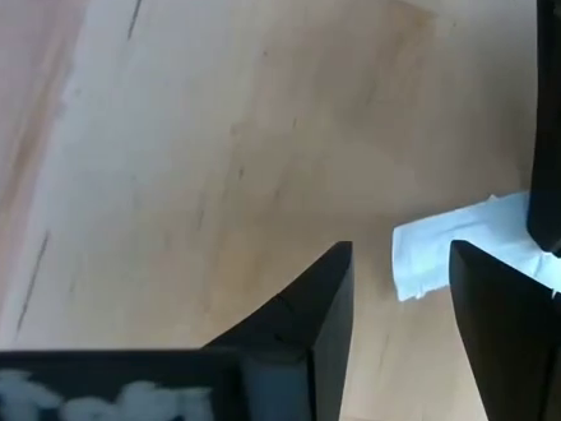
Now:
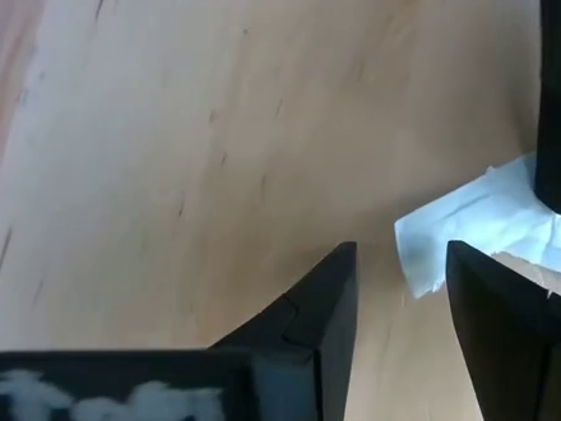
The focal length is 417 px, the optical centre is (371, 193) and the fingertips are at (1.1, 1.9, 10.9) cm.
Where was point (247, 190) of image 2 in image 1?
[262, 199]
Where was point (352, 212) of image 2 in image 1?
[356, 220]
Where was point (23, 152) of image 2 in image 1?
[60, 161]
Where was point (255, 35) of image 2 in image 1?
[274, 57]
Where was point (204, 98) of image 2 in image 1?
[225, 115]
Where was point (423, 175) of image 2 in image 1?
[423, 197]
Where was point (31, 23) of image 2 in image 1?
[69, 42]
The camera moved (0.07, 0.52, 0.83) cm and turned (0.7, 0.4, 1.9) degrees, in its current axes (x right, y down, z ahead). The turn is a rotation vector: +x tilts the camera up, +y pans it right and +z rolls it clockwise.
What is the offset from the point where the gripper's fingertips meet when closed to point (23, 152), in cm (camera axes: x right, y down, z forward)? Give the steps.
Same point in image 1: (60, 161)
Lens distortion: small
With the camera's turn undone = (60, 161) rotated by (-0.7, -0.4, -1.9) degrees = (55, 176)
Shift in x = 55 - 23 = 32 px
Pixels from centre = 55 - 371 = -316 px
Depth = (focal length · move right - pixels from centre · move ahead) / shift = (417 · 0.07 - (-316) · 0.83) / 32 = (29.19 - (-262.28)) / 32 = 291.47 / 32 = 9.1 cm
Right of the camera = (x - centre x) · depth / focal length = (23 - 371) · 9.1 / 417 = -7.6 cm
Down from the camera = (y - centre y) · depth / focal length = (152 - 193) · 9.1 / 417 = -0.9 cm
From the fingertips = (right, down, depth) - fingertips = (-7.6, -0.9, 9.1) - (1.1, 1.9, 10.9) = (-8.7, -2.8, -1.8) cm
Between the fingers? no
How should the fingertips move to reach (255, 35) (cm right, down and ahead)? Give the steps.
Same point in image 1: (274, 57)
Lens distortion: small
With the camera's turn undone = (274, 57) rotated by (-0.7, -0.4, -1.9) degrees = (267, 66)
Shift in y = 66 - 35 = 31 px
Pixels from centre = 66 - 193 = -127 px
Depth = (focal length · move down - pixels from centre · move ahead) / shift = (417 · 0.52 - (-127) · 0.83) / 31 = (216.84 - (-105.41)) / 31 = 322.25 / 31 = 10.4 cm
Right of the camera = (x - centre x) · depth / focal length = (255 - 371) · 10.4 / 417 = -2.9 cm
Down from the camera = (y - centre y) · depth / focal length = (35 - 193) · 10.4 / 417 = -3.9 cm
From the fingertips = (right, down, depth) - fingertips = (-2.9, -3.9, 10.4) - (1.1, 1.9, 10.9) = (-4.0, -5.8, -0.5) cm
Between the fingers? no
